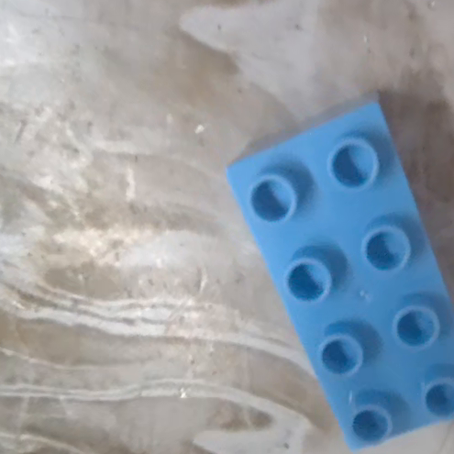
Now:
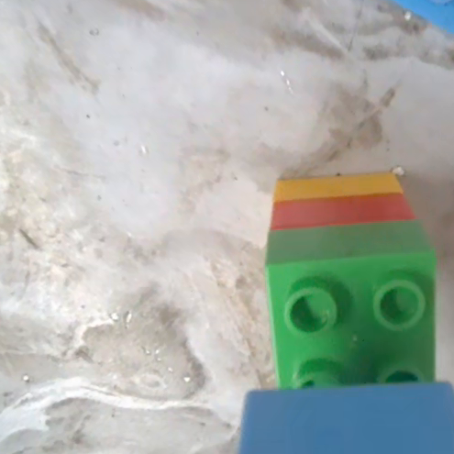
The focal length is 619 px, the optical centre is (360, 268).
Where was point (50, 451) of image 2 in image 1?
out of view
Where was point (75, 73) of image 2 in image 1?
out of view
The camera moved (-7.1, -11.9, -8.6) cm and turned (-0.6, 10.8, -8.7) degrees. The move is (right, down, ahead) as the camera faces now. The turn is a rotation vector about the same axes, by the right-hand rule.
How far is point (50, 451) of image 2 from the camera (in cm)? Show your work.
Match in image 1: out of view, so can't triangulate
Depth ≈ 18.7 cm
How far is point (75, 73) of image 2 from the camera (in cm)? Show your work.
Match in image 1: out of view, so can't triangulate
Depth ≈ 15.1 cm
